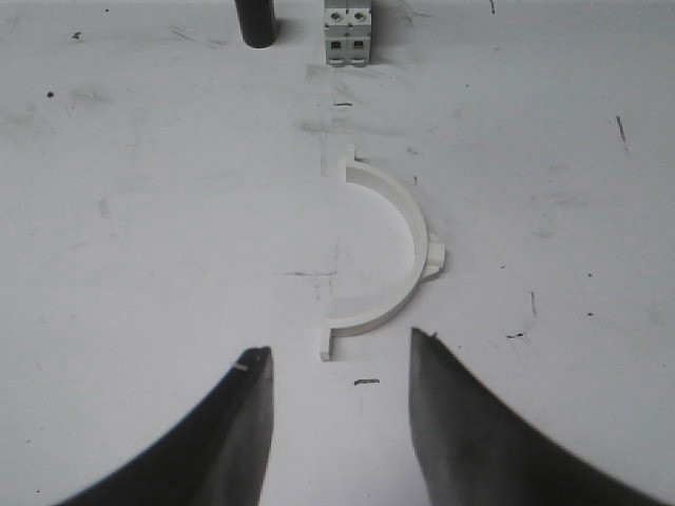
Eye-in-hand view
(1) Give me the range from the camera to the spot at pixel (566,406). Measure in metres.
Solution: 0.309 metres
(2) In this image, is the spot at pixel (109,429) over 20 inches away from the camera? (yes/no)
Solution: No
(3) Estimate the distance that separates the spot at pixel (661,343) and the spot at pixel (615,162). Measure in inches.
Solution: 5.3 inches
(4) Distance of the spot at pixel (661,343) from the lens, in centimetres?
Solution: 32.4 centimetres
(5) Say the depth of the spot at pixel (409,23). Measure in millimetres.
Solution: 450 millimetres
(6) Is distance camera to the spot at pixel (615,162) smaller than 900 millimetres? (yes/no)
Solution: Yes
